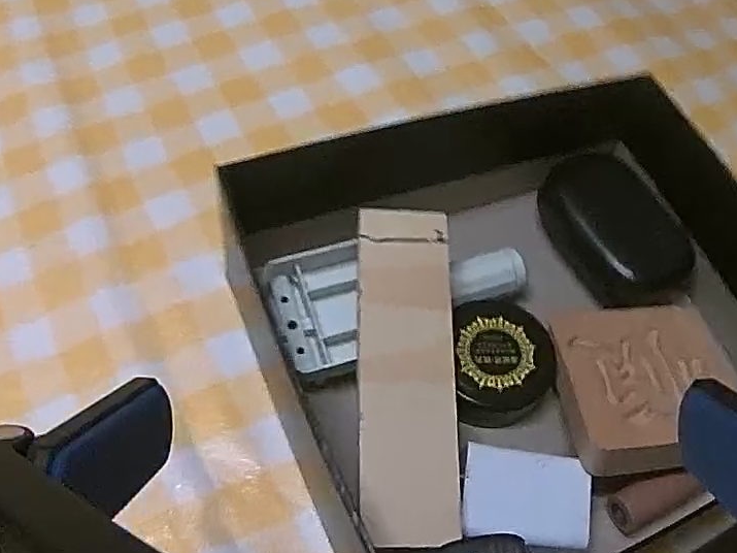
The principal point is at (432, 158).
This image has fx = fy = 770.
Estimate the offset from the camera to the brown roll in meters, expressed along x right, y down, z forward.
0.083, 0.109, 0.262
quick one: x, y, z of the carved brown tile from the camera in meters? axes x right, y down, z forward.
0.083, 0.065, 0.279
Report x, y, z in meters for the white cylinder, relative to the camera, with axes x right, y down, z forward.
0.027, 0.026, 0.311
